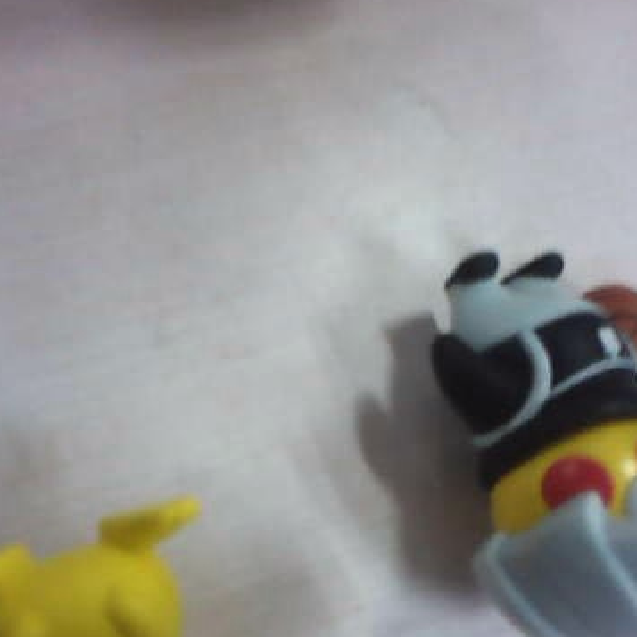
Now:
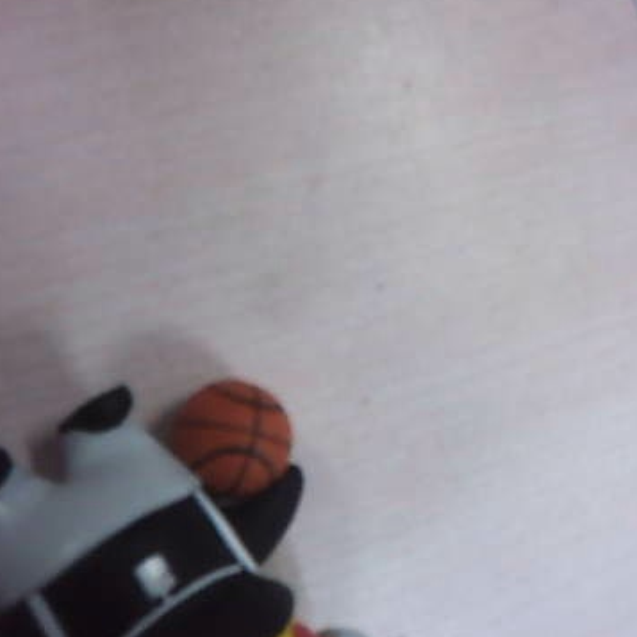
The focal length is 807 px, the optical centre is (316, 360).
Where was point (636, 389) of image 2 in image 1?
out of view
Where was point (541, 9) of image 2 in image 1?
out of view
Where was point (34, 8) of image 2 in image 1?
[530, 9]
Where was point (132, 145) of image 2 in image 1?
[592, 86]
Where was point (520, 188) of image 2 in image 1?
out of view
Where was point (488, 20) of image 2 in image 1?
out of view
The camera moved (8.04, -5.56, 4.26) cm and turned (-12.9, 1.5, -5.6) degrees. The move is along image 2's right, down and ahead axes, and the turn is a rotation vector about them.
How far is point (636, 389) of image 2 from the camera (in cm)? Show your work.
Match in image 1: out of view, so can't triangulate
Depth ≈ 13.0 cm
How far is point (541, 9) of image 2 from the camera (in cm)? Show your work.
Match in image 1: out of view, so can't triangulate
Depth ≈ 12.2 cm
